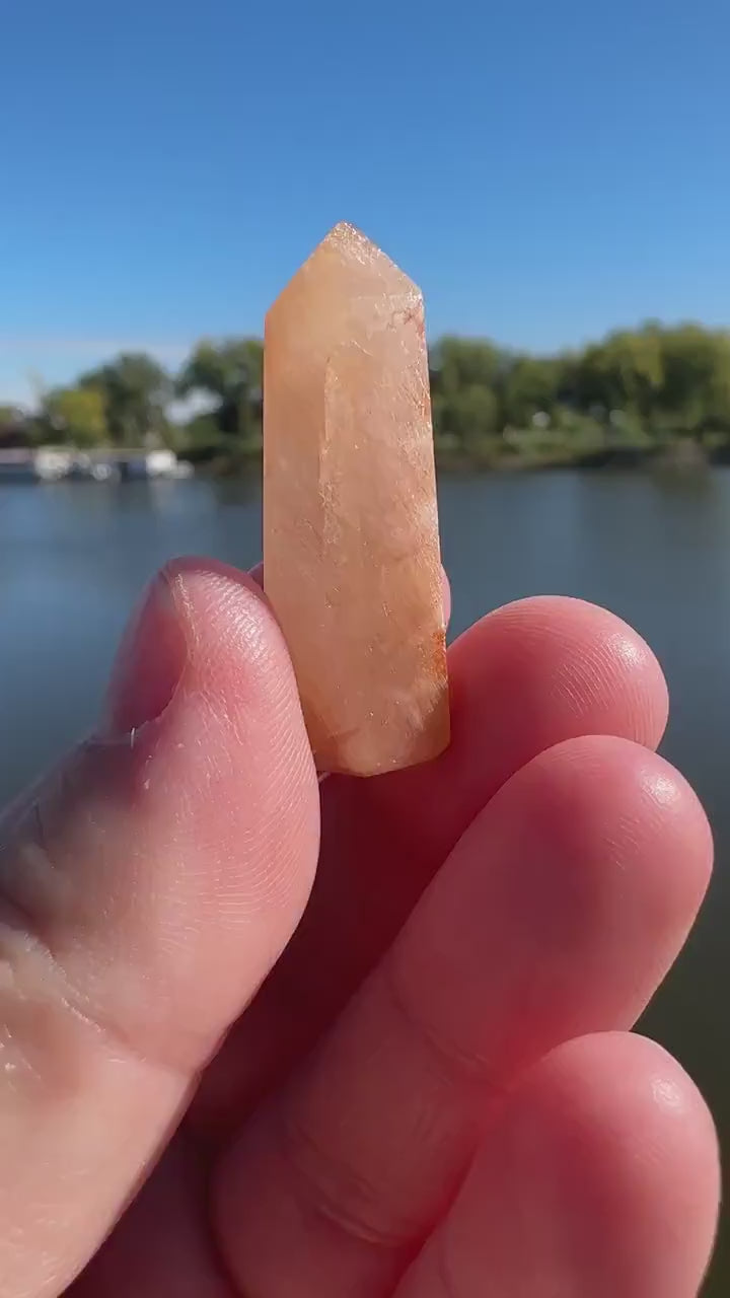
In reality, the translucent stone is 15 mm wide.
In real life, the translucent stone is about 49 mm long.
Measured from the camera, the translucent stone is 135 mm away.
